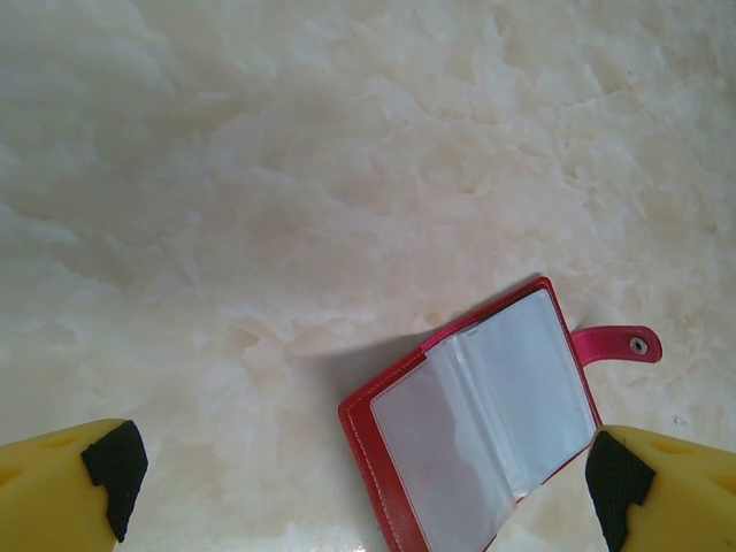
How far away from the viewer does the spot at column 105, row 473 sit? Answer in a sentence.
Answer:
I'd say 0.082 metres.
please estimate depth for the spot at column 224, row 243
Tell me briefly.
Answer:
Looks like 0.196 metres.
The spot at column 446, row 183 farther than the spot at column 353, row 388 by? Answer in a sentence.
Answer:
That's about 0.035 metres.
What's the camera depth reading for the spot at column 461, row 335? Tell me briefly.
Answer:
About 0.231 metres from the camera.
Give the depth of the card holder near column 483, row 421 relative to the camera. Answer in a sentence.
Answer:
The camera is 0.230 metres from the card holder near column 483, row 421.
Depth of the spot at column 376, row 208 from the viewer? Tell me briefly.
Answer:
Depth: 0.228 metres.
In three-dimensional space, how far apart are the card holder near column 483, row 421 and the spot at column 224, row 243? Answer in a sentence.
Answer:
That's roughly 0.154 metres.
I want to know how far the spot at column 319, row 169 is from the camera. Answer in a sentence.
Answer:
The depth is 0.218 metres.
